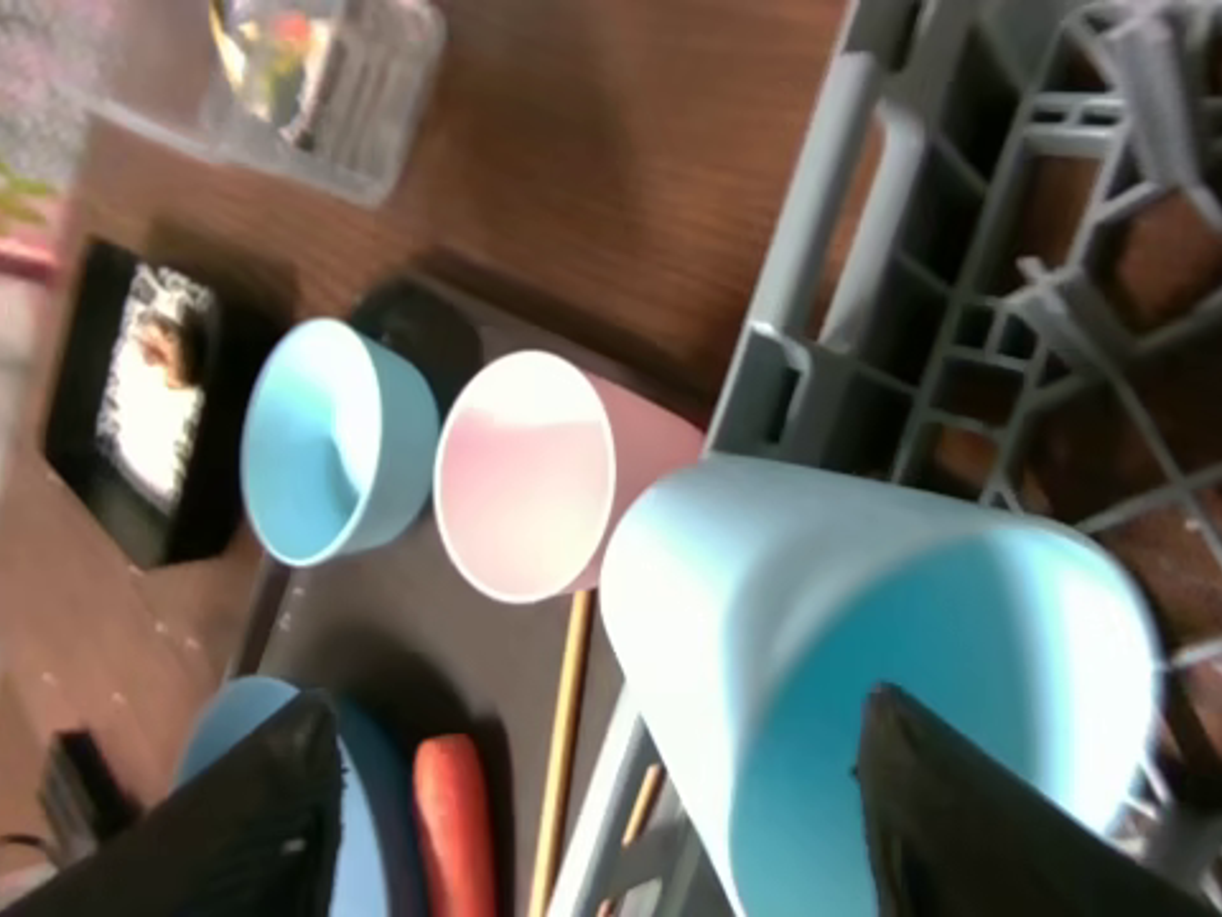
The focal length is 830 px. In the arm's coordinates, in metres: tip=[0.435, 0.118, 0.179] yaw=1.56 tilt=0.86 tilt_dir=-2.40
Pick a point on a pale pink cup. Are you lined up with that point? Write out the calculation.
Pale pink cup: at (561, 444)
Spot straight below the gripper: (1007, 655)
Offset right in the image ≈ -0.131 m
Offset up in the image ≈ 0.069 m
Image right, in the arm's axes = (cos(yaw), sin(yaw)) = (cos(1.56), sin(1.56)) = (0.011, 1.000)
Image up, in the arm's axes = (-sin(yaw), cos(yaw)) = (-1.000, 0.011)
Move = offset right × image right + offset up × image up = -0.131 × (0.011, 1.000) + 0.069 × (-1.000, 0.011) = (-0.070, -0.130) m
Target = tip + move = (0.435, 0.118) + (-0.070, -0.130) = (0.365, -0.012) m
Length of the move = √((-0.070)² + (-0.130)²) = 0.148 m
Lined up (within 0.02 m)? 0.148 ≥ 0.02, so no
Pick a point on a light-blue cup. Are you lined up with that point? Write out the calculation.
Light-blue cup: at (342, 429)
Spot straight below the gripper: (1007, 655)
Offset right in the image ≈ -0.328 m
Offset up in the image ≈ 0.102 m
Image right, in the arm's axes = (cos(yaw), sin(yaw)) = (cos(1.56), sin(1.56)) = (0.011, 1.000)
Image up, in the arm's axes = (-sin(yaw), cos(yaw)) = (-1.000, 0.011)
Move = offset right × image right + offset up × image up = -0.328 × (0.011, 1.000) + 0.102 × (-1.000, 0.011) = (-0.106, -0.327) m
Target = tip + move = (0.435, 0.118) + (-0.106, -0.327) = (0.329, -0.209) m
Length of the move = √((-0.106)² + (-0.327)²) = 0.344 m
Lined up (within 0.02 m)? 0.344 ≥ 0.02, so no
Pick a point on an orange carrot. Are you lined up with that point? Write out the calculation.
Orange carrot: at (449, 785)
Spot straight below the gripper: (1007, 655)
Offset right in the image ≈ -0.215 m
Offset up in the image ≈ -0.064 m
Image right, in the arm's axes = (cos(yaw), sin(yaw)) = (cos(1.56), sin(1.56)) = (0.011, 1.000)
Image up, in the arm's axes = (-sin(yaw), cos(yaw)) = (-1.000, 0.011)
Move = offset right × image right + offset up × image up = -0.215 × (0.011, 1.000) + (-0.064) × (-1.000, 0.011) = (0.062, -0.216) m
Target = tip + move = (0.435, 0.118) + (0.062, -0.216) = (0.497, -0.098) m
Length of the move = √(0.062² + (-0.216)²) = 0.225 m
Lined up (within 0.02 m)? 0.225 ≥ 0.02, so no
